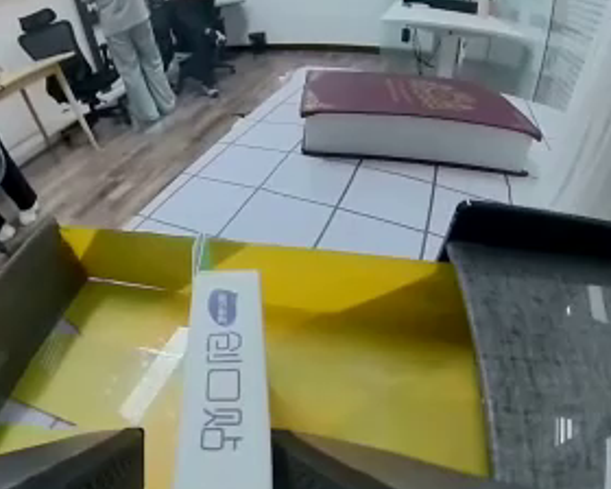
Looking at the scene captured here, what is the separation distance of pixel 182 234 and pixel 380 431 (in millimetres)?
179

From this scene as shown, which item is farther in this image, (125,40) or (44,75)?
(125,40)

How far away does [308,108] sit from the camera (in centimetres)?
29.1

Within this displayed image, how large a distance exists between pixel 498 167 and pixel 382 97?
12.6cm

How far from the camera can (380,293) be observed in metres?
0.16

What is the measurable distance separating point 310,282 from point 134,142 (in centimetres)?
249.3

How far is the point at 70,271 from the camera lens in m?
0.17

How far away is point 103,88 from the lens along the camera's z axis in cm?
231.0

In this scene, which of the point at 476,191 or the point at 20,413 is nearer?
the point at 20,413

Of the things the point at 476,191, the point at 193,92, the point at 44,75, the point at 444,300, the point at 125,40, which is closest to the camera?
the point at 444,300

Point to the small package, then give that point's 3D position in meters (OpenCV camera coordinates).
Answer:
(219, 457), at (-0.017, 0.047, 0.062)

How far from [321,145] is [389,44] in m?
4.11

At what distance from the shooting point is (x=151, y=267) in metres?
0.17

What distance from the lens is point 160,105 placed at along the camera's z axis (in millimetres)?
2496

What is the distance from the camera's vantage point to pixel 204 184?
28.0cm

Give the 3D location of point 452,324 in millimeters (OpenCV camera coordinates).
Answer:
(73, 37, 161)

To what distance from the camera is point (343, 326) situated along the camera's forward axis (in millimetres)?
172

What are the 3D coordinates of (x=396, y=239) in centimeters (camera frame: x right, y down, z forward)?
(6.2, -0.4, 23.4)
